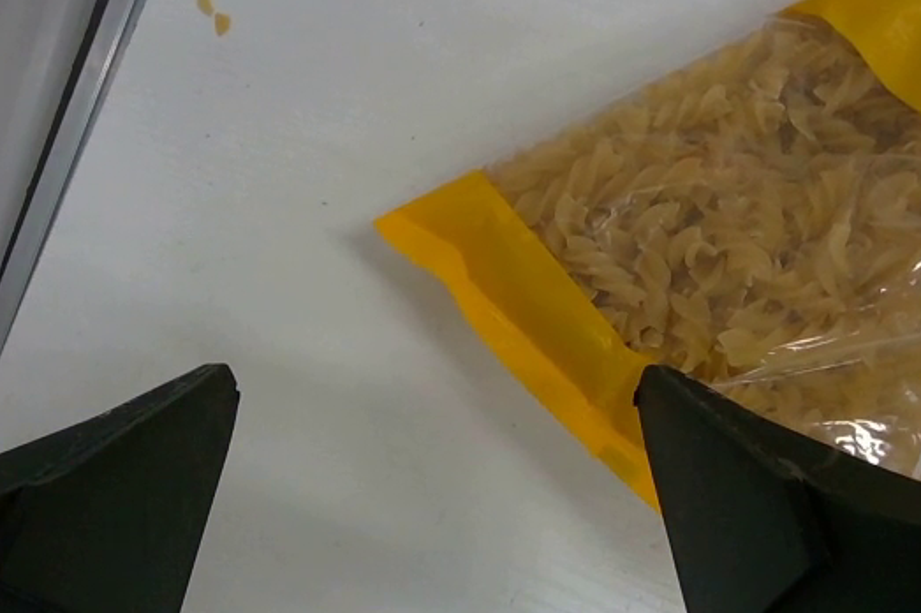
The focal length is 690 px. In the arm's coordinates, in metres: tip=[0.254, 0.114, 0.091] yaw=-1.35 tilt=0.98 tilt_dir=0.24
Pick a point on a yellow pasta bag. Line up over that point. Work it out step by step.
Yellow pasta bag: pixel (791, 224)
Where the gripper would land: (464, 376)
Offset right in the image ≈ 0.086 m
Offset up in the image ≈ 0.038 m
Image right, in the arm's axes = (cos(yaw), sin(yaw)) = (cos(-1.35), sin(-1.35)) = (0.219, -0.976)
Image up, in the arm's axes = (-sin(yaw), cos(yaw)) = (0.976, 0.219)
Move = offset right × image right + offset up × image up = 0.086 × (0.219, -0.976) + 0.038 × (0.976, 0.219) = (0.056, -0.076) m
Goal = tip + move = (0.254, 0.114) + (0.056, -0.076) = (0.310, 0.038) m
Distance to move = √(0.056² + (-0.076)²) = 0.094 m
Lined up to begin with (within 0.02 m)? 0.094 ≥ 0.02, so no
